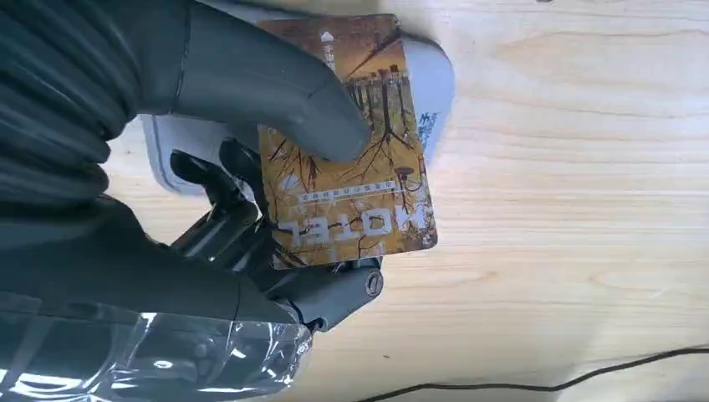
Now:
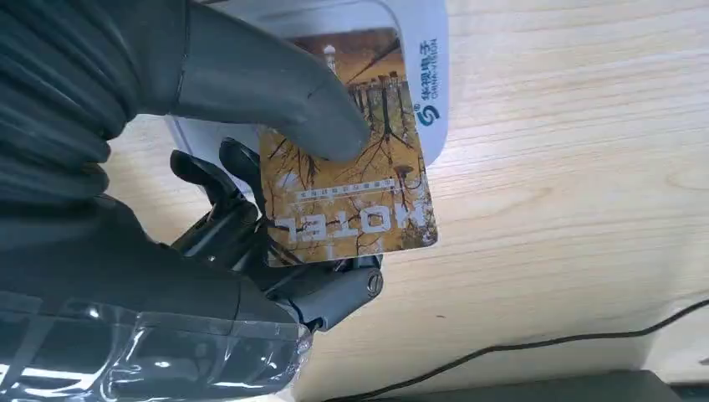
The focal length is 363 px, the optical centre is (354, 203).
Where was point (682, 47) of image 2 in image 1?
[615, 188]
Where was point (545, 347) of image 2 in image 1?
[472, 390]
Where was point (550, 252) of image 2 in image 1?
[488, 319]
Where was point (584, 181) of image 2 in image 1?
[525, 271]
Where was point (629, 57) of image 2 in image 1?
[574, 188]
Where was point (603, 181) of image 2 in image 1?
[540, 272]
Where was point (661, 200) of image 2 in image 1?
[585, 291]
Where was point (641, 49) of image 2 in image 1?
[585, 185]
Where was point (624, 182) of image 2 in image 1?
[558, 275]
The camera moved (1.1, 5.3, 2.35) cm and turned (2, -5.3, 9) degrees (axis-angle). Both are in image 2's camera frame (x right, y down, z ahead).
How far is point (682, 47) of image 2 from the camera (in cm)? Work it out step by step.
Match in image 1: (615, 188)
Lens distortion: small
With the camera's turn undone = (615, 188) rotated by (-2, 5.3, -9) degrees = (664, 154)
Shift in y = 154 − 47 = 107 px
Pixels from centre = 154 − 203 = -49 px
Depth = (focal length × move down − pixels from centre × move ahead) ÷ shift = (363 × 5.3 − (-49) × 2.35) ÷ 107 = (1923.9 − (-115.15)) ÷ 107 = 2039.05 ÷ 107 = 19.1 cm
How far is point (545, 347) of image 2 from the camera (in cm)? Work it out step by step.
Match in image 1: (472, 390)
Lens distortion: small
With the camera's turn undone = (472, 390) rotated by (-2, 5.3, -9) degrees = (544, 389)
Shift in y = 389 − 347 = 42 px
Pixels from centre = 389 − 203 = 186 px
Depth = (focal length × move down − pixels from centre × move ahead) ÷ shift = (363 × 5.3 − 186 × 2.35) ÷ 42 = (1923.9 − 437.1) ÷ 42 = 1486.8 ÷ 42 = 35.4 cm
